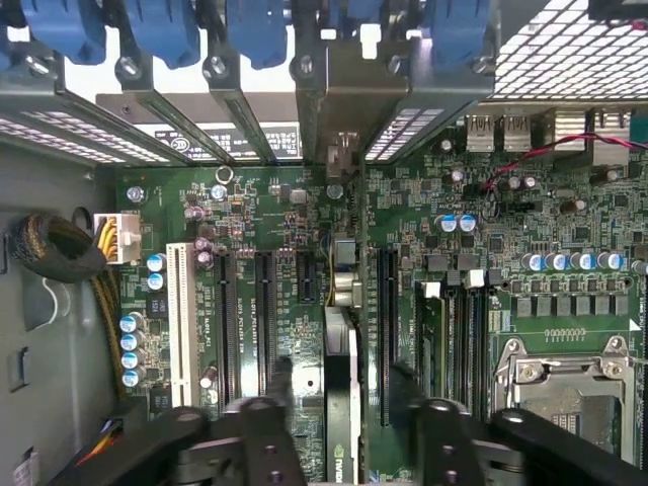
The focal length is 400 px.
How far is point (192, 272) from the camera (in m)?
0.197
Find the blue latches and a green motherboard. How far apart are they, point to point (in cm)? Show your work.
Blue latches: at (258, 30), depth ≈ 8.2 cm
Green motherboard: at (274, 233), depth ≈ 20.3 cm
Gap across the image ≈ 3.9 cm
Depth gap = 20.3 - 8.2 = 12.1 cm
Distance = √(gap across the image² + depth gap²) = √(3.9² + 12.1²) = 12.7 cm
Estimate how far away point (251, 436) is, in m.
0.090
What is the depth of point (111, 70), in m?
0.092
